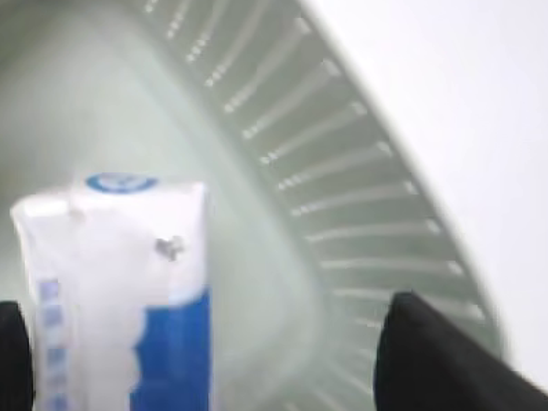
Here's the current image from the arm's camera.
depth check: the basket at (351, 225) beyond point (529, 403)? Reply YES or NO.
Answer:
YES
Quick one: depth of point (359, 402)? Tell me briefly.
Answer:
0.292 metres, roughly.
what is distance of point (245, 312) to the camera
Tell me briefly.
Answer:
Depth: 0.288 metres.
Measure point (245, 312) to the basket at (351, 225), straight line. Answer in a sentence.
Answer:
The distance is about 0.058 metres.
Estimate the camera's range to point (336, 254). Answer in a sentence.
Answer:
The camera is 0.294 metres from point (336, 254).
